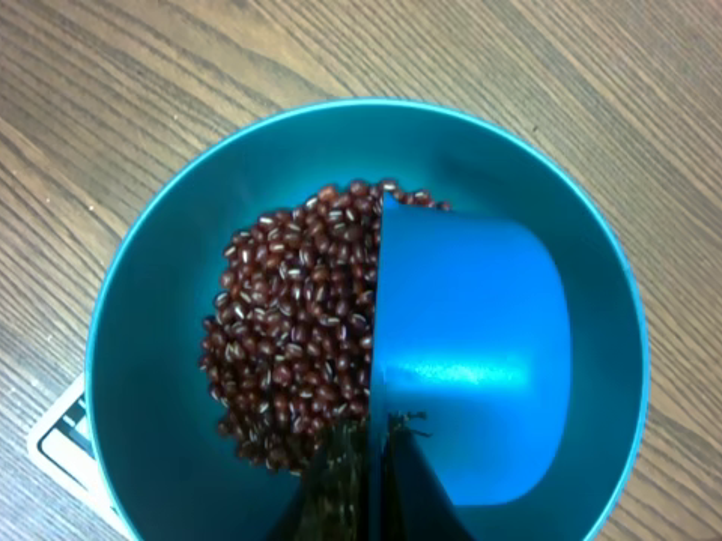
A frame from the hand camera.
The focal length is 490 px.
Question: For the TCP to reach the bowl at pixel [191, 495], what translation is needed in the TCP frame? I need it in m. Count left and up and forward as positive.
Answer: (+0.065, -0.068, +0.046)

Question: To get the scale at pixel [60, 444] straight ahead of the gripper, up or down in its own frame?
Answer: down

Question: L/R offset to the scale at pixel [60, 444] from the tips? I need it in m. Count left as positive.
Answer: +0.146

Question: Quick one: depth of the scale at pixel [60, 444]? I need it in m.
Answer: 0.218

